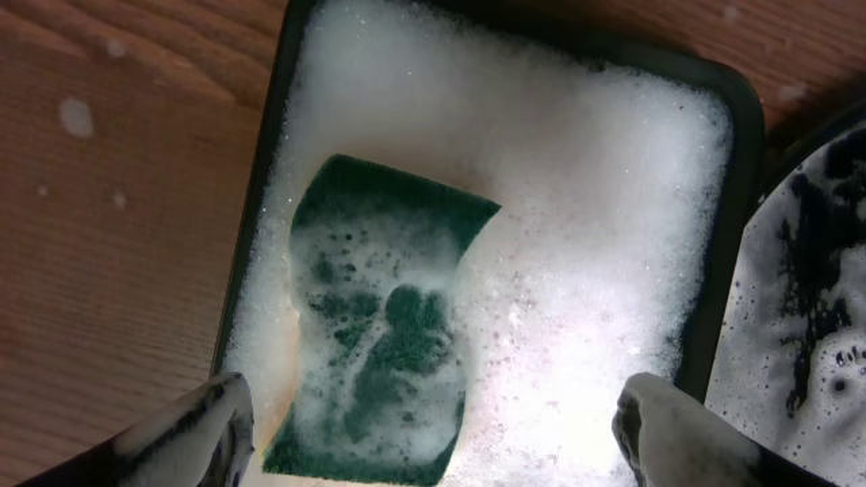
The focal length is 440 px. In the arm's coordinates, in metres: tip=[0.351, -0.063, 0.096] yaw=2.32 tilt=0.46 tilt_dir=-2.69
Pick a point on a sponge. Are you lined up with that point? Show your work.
Sponge: pixel (380, 340)
Where the gripper would land: (407, 331)
Offset right in the image ≈ -0.010 m
Offset up in the image ≈ -0.003 m
Image right, in the arm's axes = (cos(yaw), sin(yaw)) = (cos(2.32), sin(2.32)) = (-0.681, 0.732)
Image up, in the arm's axes = (-sin(yaw), cos(yaw)) = (-0.732, -0.681)
Move = offset right · image right + offset up · image up = -0.010 · (-0.681, 0.732) + (-0.003) · (-0.732, -0.681) = (0.009, -0.005) m
Goal = tip + move = (0.351, -0.063) + (0.009, -0.005) = (0.360, -0.068) m
Distance to move = √(0.009² + (-0.005)²) = 0.010 m
Lined up (within 0.02 m)? 0.010 < 0.02, so yes
